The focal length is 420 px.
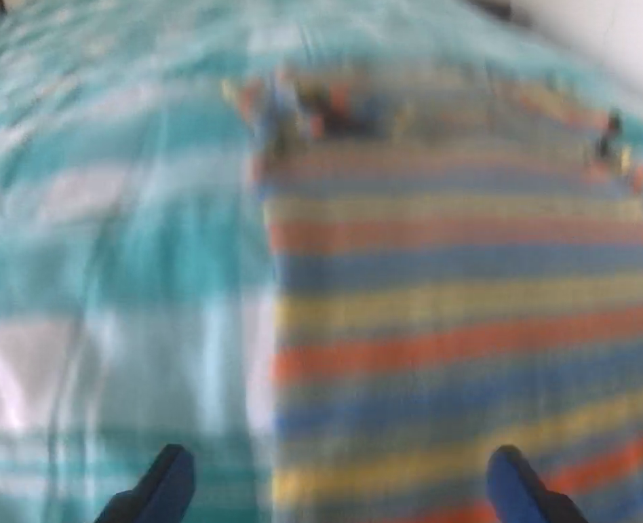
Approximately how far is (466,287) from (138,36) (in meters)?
0.806

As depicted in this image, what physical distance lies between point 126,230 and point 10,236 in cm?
10.7

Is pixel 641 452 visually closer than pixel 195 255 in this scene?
Yes

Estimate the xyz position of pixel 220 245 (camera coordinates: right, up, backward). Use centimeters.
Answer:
(-5.7, 1.0, -23.2)

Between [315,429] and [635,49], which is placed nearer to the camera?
[315,429]

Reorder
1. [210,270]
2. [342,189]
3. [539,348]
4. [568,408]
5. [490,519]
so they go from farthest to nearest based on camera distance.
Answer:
[342,189] > [210,270] > [539,348] > [568,408] > [490,519]

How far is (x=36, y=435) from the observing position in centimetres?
14.6

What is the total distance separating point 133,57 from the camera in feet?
1.823

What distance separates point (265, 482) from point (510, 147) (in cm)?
31.1

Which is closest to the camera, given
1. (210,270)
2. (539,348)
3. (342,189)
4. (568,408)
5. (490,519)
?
(490,519)

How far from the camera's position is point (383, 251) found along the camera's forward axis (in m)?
0.216

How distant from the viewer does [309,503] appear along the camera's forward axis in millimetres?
132

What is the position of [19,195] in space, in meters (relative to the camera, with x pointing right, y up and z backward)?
(-0.258, 0.069, -0.288)

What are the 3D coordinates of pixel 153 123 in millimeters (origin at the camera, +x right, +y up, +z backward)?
(-155, 134, -354)

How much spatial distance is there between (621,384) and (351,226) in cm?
16.8

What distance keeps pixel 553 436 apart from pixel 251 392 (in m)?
0.132

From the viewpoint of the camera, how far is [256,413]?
0.522 ft

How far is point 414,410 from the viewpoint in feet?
0.520

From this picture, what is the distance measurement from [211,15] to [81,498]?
968 millimetres

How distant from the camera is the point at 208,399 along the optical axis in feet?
0.537

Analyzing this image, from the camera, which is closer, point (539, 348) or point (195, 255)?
point (539, 348)

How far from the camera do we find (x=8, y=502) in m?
0.121

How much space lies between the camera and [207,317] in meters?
0.195
